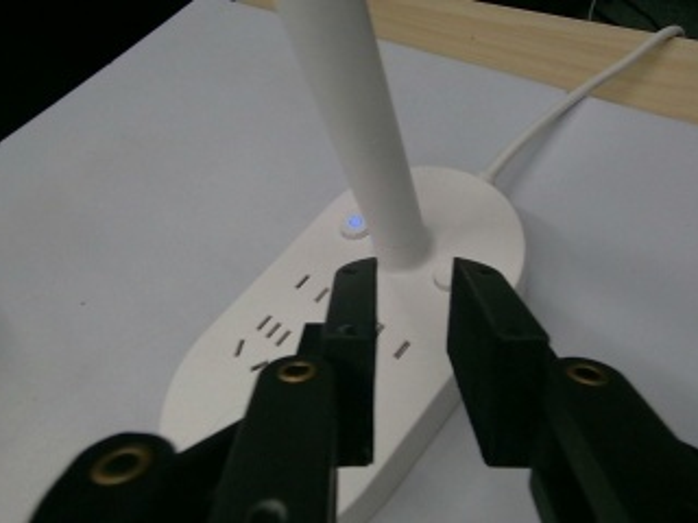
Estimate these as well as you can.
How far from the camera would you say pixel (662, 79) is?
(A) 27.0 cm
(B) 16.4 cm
(A)
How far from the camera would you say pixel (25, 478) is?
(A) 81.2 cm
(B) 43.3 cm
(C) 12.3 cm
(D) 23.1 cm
(D)
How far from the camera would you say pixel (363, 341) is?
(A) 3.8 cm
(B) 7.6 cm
(B)
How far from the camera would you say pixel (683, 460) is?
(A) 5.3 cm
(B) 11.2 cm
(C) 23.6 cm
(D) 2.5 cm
(A)
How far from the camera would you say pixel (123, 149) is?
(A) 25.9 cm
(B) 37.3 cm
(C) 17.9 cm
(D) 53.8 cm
(B)
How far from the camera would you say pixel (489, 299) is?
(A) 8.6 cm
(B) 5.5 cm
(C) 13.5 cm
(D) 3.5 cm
(A)
